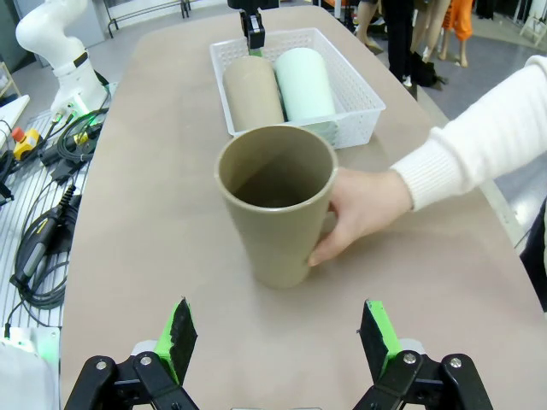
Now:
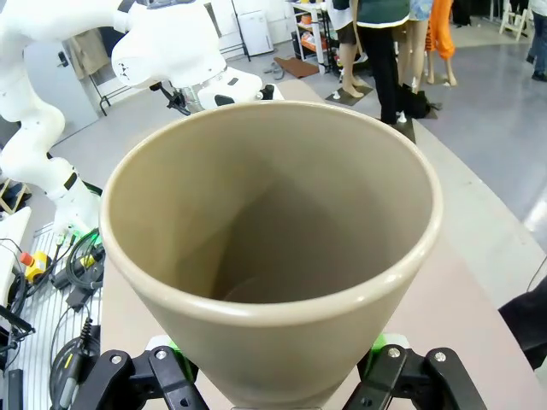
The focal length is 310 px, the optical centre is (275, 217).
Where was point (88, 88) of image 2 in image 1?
[99, 8]
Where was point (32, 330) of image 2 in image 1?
[11, 198]
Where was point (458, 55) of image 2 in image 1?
[474, 41]
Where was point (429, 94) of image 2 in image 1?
[438, 68]
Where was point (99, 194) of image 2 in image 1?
[105, 84]
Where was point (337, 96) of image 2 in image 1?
hidden
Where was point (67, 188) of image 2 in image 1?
[76, 65]
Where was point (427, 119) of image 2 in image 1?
[432, 89]
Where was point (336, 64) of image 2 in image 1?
[352, 21]
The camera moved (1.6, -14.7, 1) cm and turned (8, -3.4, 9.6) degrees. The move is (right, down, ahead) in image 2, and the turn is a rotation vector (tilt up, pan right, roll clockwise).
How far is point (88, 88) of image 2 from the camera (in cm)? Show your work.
In image 1: (99, 8)
Lens distortion: too large to triangulate
Depth ≈ 317.9 cm
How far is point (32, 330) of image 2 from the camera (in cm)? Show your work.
In image 1: (11, 198)
Lens distortion: too large to triangulate
Depth ≈ 55.4 cm
